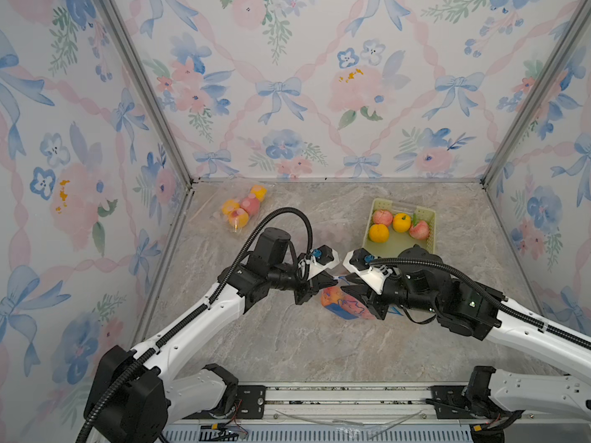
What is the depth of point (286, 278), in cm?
66.2
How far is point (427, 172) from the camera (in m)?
1.249
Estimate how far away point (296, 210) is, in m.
0.582
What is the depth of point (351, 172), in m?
1.238
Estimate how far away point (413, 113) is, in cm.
104.7
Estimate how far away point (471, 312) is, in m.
0.485
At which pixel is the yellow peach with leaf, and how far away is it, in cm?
(401, 222), 104.0 cm
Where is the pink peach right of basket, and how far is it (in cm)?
(420, 231), 100.7 cm
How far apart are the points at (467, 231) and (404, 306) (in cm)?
62.8
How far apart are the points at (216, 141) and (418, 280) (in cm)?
89.7
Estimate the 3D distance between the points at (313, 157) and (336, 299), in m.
0.587
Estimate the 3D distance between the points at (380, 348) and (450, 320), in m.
0.396
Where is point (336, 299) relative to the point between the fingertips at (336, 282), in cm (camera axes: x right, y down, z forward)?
0.2, 5.2, 4.5
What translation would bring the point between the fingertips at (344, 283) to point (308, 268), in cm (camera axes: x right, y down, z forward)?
-7.7, -4.0, -4.0
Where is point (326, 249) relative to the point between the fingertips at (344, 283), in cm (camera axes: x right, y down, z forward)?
-3.9, -7.9, -3.7
